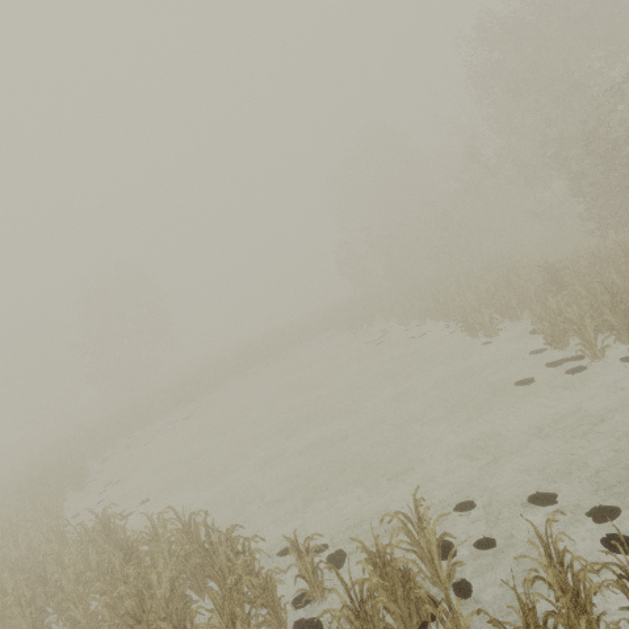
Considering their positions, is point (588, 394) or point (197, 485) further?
point (197, 485)

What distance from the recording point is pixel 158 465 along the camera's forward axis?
19898 mm

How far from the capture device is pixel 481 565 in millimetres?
7208

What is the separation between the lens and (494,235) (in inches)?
1328

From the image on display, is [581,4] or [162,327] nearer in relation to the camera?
[581,4]

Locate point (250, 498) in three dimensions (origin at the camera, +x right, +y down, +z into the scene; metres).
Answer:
(-2.03, 5.75, 13.06)

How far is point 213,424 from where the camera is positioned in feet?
74.7

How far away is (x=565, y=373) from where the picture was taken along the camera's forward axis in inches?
450

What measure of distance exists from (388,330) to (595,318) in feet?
48.5

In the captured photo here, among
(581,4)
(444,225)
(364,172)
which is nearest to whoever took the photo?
(581,4)

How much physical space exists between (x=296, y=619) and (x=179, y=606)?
219 cm

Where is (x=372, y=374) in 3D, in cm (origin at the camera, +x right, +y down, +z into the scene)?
(268, 285, 1989)

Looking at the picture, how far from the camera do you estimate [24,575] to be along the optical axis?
9878 mm

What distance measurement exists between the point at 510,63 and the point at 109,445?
3149cm

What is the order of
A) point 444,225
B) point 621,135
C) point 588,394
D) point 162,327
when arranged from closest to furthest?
point 588,394 → point 621,135 → point 444,225 → point 162,327

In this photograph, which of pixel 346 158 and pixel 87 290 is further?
pixel 346 158

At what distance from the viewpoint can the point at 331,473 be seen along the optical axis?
12577 mm

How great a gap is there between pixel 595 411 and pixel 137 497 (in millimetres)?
16388

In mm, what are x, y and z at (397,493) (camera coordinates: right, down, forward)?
(1984, 4332, 10281)
